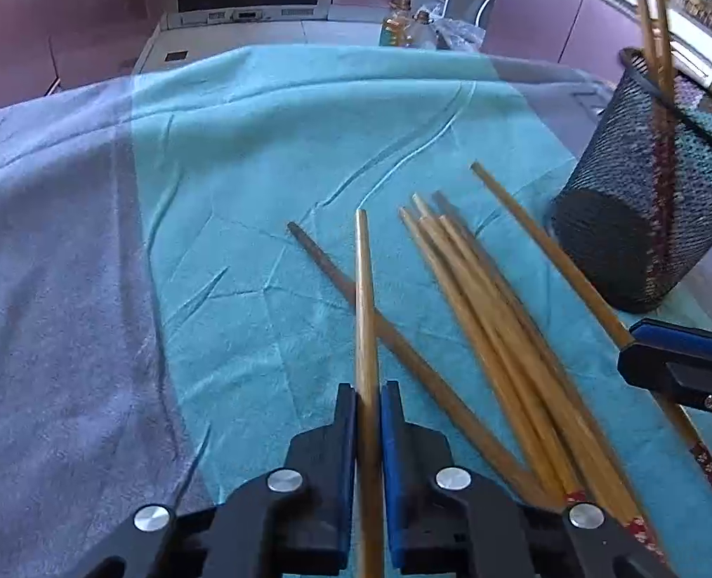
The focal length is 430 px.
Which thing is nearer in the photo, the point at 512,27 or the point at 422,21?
the point at 512,27

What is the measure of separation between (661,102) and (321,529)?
6.30 inches

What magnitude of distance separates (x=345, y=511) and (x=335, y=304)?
9.0 centimetres

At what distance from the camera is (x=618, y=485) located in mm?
122

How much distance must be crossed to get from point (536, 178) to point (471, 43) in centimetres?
141.6

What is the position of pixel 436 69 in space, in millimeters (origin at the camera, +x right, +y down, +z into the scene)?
(54, -149, 263)

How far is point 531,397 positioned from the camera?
14.0 cm

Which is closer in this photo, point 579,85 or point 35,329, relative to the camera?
point 35,329

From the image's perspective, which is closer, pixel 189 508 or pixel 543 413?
pixel 189 508

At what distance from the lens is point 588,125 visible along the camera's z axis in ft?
0.878

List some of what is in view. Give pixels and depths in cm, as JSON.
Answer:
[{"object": "bamboo chopstick", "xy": [366, 311], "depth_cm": 13.5}, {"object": "bottle", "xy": [399, 27], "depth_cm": 151.6}]

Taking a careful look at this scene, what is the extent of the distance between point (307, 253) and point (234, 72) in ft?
0.472

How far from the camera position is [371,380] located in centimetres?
11.7

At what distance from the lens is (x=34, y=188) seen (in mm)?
159

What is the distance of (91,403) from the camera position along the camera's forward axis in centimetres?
12.0

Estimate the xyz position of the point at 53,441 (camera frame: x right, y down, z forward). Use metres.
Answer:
(-0.099, 0.050, 0.109)

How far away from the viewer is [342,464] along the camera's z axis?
0.085 meters

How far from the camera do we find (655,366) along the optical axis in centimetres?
11.9
